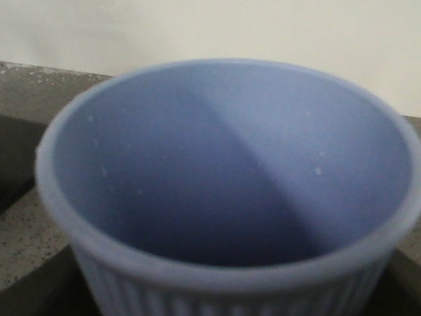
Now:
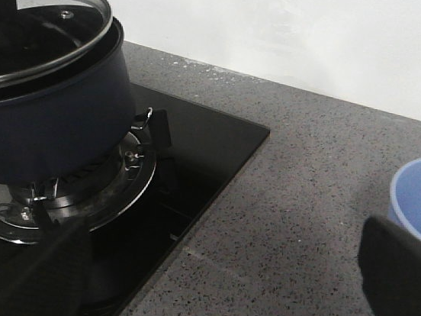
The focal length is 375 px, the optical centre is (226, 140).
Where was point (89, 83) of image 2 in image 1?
out of view
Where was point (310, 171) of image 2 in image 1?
hidden
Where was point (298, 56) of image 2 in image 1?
[136, 36]
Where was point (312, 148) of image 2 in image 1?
hidden
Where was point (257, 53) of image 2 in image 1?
[87, 39]
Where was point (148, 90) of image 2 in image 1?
out of view
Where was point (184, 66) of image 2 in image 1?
[1, 69]
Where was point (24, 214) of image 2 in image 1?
out of view
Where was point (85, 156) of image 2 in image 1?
out of view
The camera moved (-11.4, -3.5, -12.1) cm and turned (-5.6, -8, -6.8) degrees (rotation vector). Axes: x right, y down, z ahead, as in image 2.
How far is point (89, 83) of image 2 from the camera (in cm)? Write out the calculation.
Match in image 1: out of view, so can't triangulate
Estimated depth ≈ 27.2 cm
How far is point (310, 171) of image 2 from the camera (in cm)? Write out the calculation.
Match in image 1: hidden, so can't triangulate
Estimated depth ≈ 39.0 cm
